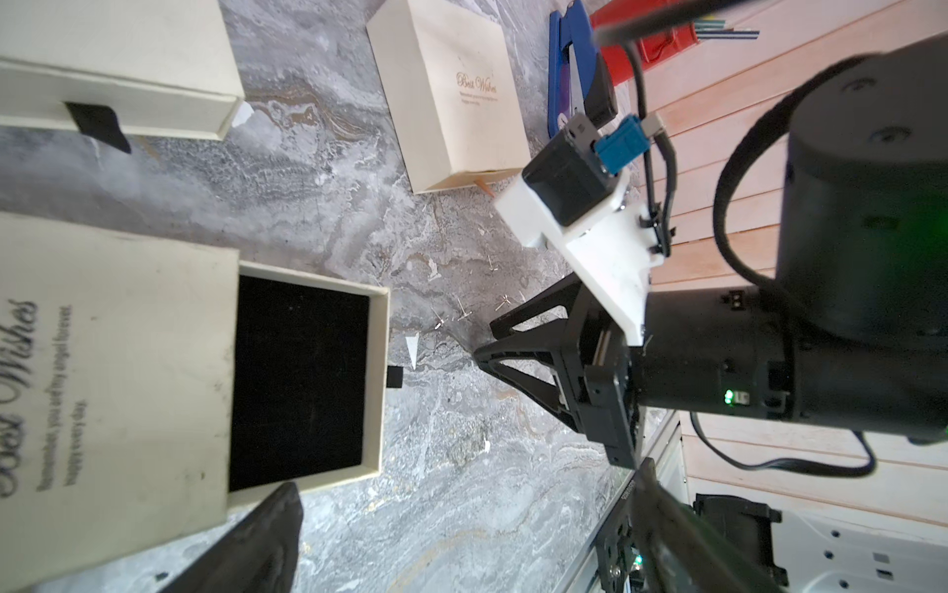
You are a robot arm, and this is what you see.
Under 7.5 inches from my fingertips to the drawer-style jewelry box at pixel 102,384? Return a boolean. Answer: True
